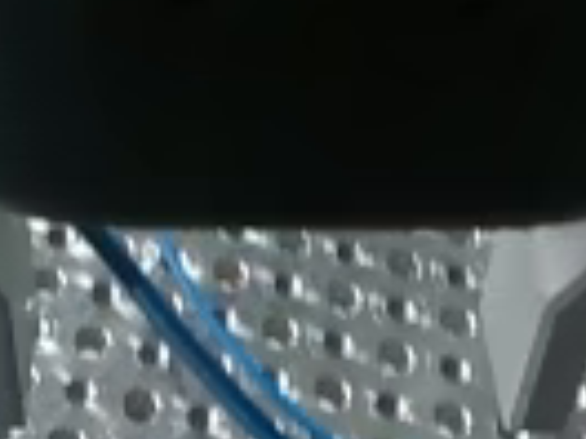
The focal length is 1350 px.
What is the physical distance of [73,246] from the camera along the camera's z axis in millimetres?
324

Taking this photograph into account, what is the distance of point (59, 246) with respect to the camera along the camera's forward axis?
324 millimetres

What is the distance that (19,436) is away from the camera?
288 millimetres

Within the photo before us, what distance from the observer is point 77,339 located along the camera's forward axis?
12.12 inches

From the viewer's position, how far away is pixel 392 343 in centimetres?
32.4
